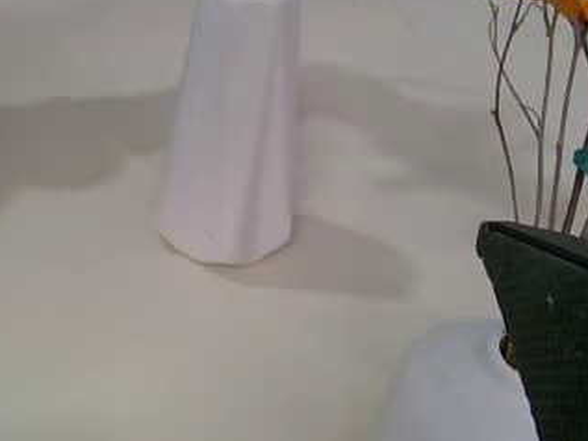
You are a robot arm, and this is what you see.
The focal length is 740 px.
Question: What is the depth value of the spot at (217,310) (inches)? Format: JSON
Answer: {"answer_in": 15.1}

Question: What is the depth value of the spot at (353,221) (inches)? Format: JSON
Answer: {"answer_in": 17.8}

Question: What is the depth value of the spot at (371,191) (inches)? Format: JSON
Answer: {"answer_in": 18.7}

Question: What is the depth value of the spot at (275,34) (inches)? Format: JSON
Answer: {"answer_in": 12.5}

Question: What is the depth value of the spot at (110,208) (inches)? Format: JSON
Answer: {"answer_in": 16.6}

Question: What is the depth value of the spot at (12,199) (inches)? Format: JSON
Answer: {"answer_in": 16.4}

